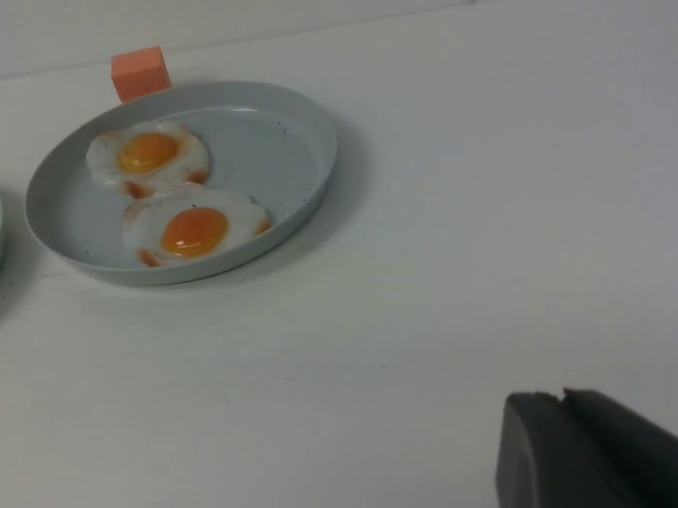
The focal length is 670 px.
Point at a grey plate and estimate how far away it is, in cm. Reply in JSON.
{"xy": [262, 127], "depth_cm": 44.0}
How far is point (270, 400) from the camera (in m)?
0.289
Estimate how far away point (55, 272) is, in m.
0.376
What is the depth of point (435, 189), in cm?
37.1
